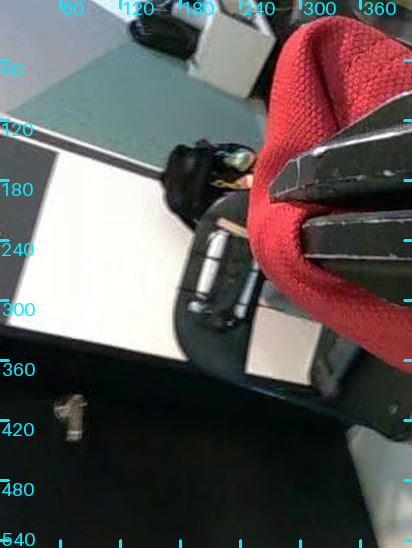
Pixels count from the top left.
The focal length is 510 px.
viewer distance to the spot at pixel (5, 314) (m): 1.154
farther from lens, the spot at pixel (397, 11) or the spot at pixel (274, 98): spot at pixel (397, 11)
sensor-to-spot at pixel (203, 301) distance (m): 1.006
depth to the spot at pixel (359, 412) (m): 0.934
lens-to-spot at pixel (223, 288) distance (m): 0.998
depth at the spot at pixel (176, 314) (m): 1.054
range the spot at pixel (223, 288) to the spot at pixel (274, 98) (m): 0.889
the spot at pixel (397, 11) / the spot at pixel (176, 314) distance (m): 0.770
